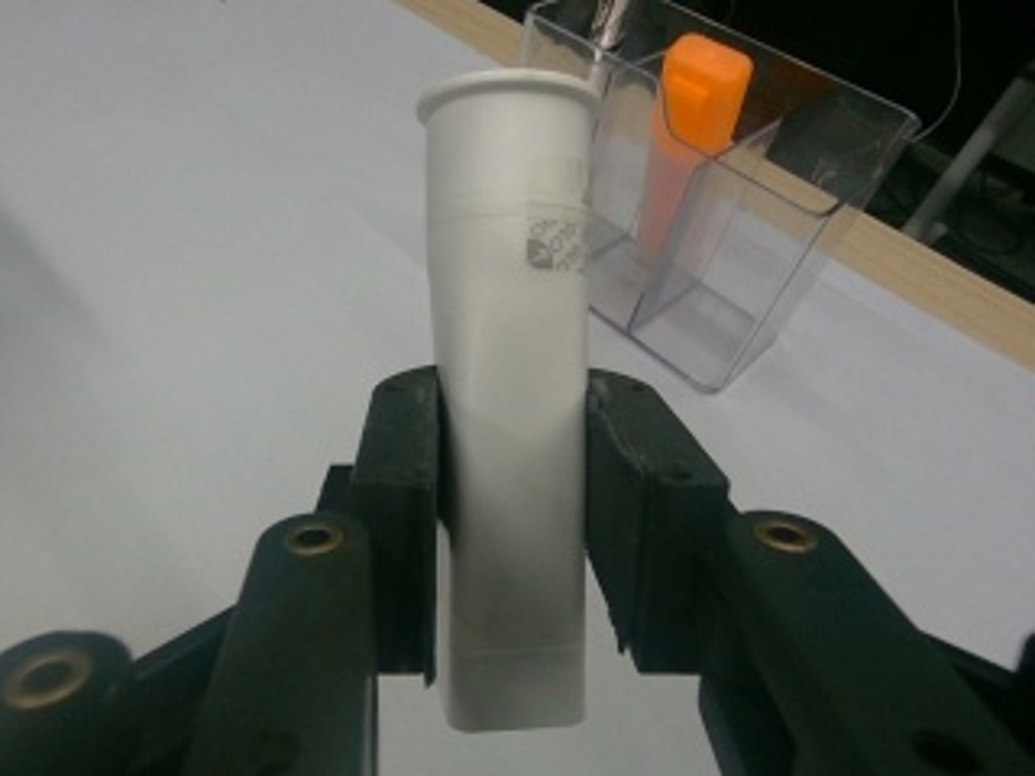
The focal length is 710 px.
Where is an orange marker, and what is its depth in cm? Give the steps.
Location: (703, 79)
Edge pixels: (650, 259), (715, 43)
Size in pixels = √((715 − 650)² + (259 − 43)²) = 226 px
Physical size ≈ 7.4 cm
Distance from the camera = focal length × physical size / size in pixels = 710 × 7.4 / 226 = 23.2 cm
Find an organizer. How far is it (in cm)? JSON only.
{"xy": [703, 266], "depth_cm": 25.0}
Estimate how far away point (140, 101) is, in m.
0.368
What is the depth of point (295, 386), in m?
0.255
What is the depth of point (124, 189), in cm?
31.8
